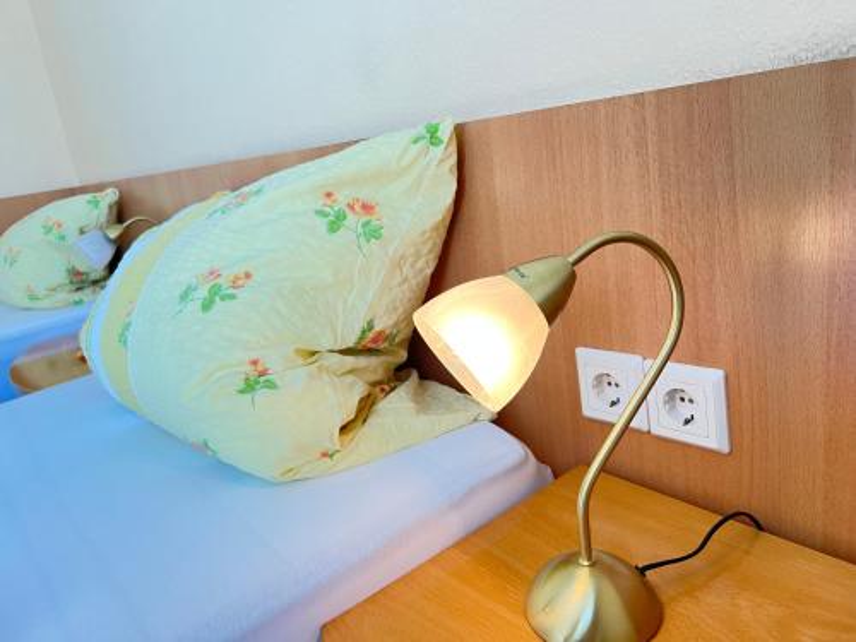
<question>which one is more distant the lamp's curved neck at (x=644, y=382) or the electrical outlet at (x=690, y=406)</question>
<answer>electrical outlet</answer>
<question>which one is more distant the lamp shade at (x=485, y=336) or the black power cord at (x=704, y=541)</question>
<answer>black power cord</answer>
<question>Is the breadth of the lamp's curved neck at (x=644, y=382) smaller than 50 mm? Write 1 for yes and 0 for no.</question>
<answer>0</answer>
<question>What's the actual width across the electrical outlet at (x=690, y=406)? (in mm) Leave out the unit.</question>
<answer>96</answer>
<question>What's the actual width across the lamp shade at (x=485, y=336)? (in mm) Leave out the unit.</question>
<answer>95</answer>
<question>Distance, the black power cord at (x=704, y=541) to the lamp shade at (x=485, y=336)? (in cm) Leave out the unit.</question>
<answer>36.5</answer>
